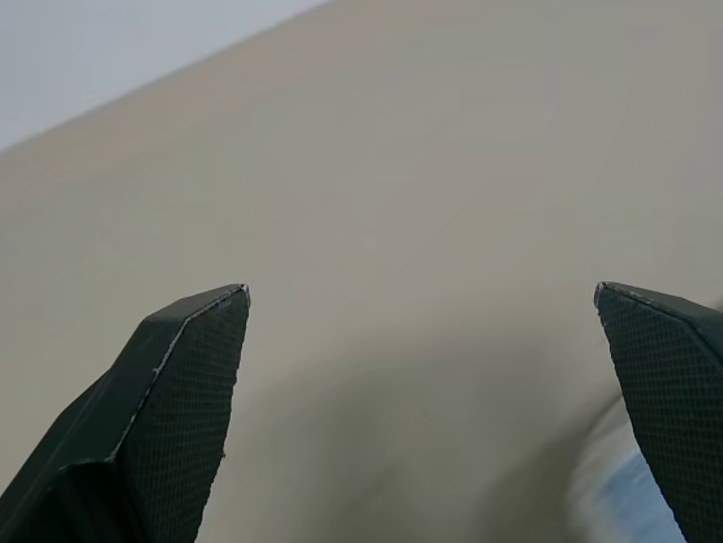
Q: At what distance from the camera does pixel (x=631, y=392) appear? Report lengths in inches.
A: 3.5 inches
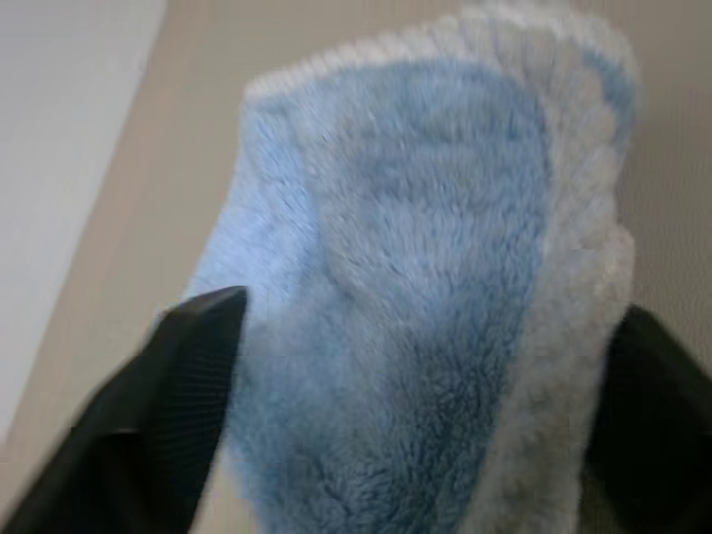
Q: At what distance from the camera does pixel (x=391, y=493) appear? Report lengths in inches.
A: 3.0 inches
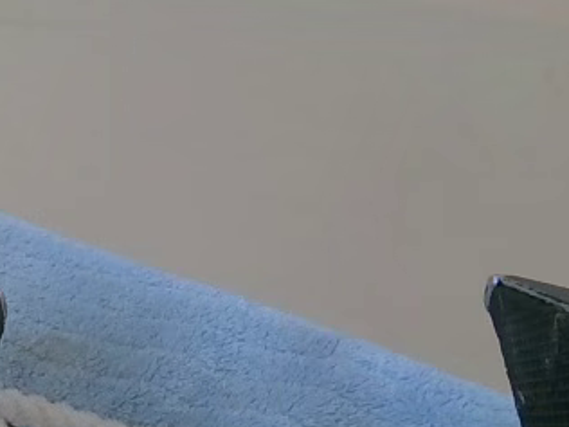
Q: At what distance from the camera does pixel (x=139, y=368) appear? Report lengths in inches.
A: 6.8 inches
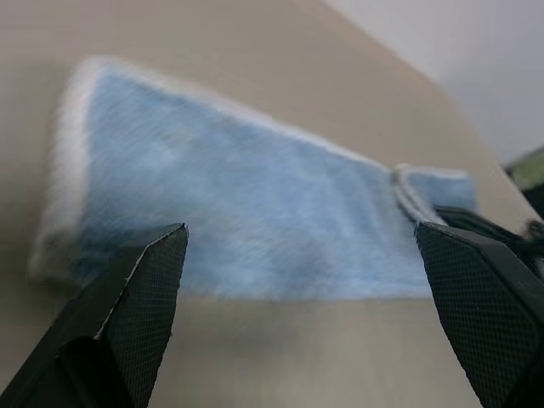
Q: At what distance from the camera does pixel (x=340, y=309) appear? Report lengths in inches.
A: 6.2 inches
